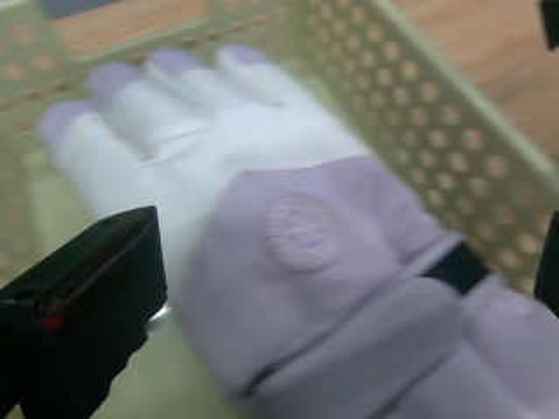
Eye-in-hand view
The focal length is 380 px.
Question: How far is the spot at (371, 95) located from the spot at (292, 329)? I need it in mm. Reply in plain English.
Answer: The segment joining the spot at (371, 95) and the spot at (292, 329) has a length of 139 mm.

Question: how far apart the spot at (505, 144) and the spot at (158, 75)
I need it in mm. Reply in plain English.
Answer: The straight-line distance between the spot at (505, 144) and the spot at (158, 75) is 155 mm.

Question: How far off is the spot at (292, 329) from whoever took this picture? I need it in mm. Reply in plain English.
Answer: From the viewpoint of this photo, the spot at (292, 329) is 125 mm away.

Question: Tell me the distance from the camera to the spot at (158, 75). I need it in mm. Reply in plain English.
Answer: From where the picture was taken, the spot at (158, 75) is about 185 mm away.

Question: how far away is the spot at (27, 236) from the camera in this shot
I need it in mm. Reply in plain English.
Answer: The spot at (27, 236) has a depth from the camera of 205 mm.

